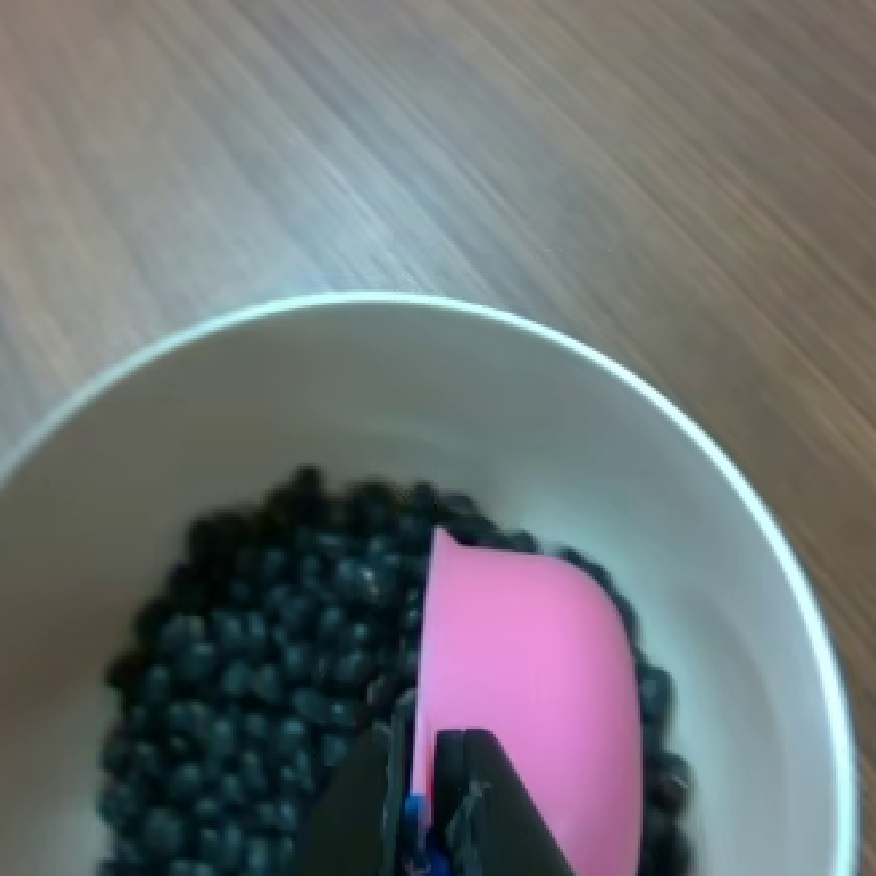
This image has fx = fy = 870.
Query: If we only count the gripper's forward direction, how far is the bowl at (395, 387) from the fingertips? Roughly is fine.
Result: The bowl at (395, 387) is 11 cm ahead.
